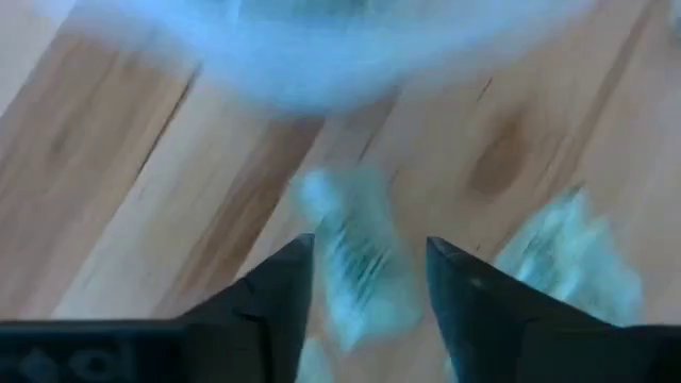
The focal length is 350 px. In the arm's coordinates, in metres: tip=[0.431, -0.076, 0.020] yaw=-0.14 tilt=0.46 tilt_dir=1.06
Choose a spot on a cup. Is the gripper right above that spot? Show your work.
Cup: pixel (371, 53)
Going straight down, the gripper lands at: (366, 252)
Offset right in the image ≈ 0.002 m
Offset up in the image ≈ 0.071 m
Image right, in the arm's axes = (cos(yaw), sin(yaw)) = (cos(-0.14), sin(-0.14)) = (0.990, -0.140)
Image up, in the arm's axes = (-sin(yaw), cos(yaw)) = (0.140, 0.990)
Move = offset right · image right + offset up · image up = 0.002 · (0.990, -0.140) + 0.071 · (0.140, 0.990) = (0.012, 0.070) m
Goal = tip + move = (0.431, -0.076) + (0.012, 0.070) = (0.443, -0.006) m
Length of the move = √(0.012² + 0.070²) = 0.071 m
Lined up (within 0.02 m)? 0.071 ≥ 0.02, so no
